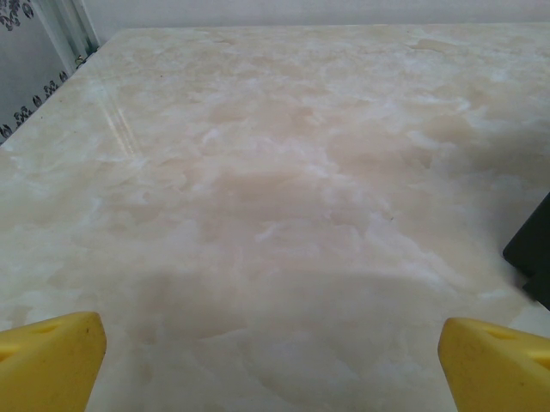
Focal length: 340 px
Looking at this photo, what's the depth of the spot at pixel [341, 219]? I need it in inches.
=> 7.9 in
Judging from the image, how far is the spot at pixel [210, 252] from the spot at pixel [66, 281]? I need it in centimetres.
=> 8.0 cm
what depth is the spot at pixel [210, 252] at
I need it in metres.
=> 0.190 m
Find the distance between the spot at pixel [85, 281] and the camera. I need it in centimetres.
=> 18.3 cm
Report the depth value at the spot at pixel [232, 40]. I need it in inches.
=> 15.0 in
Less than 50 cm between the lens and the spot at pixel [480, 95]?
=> yes
